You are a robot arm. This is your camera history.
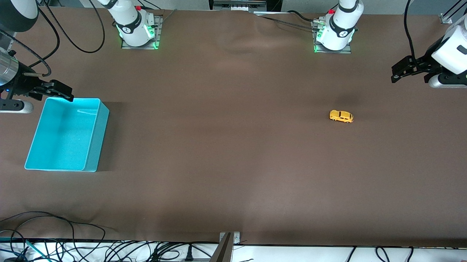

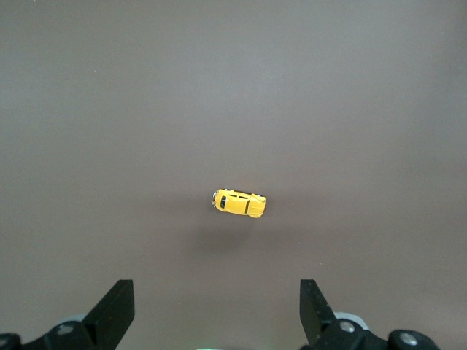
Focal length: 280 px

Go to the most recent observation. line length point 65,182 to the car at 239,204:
38cm
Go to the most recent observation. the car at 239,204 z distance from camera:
57cm
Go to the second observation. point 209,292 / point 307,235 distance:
26cm
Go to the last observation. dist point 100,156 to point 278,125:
38cm
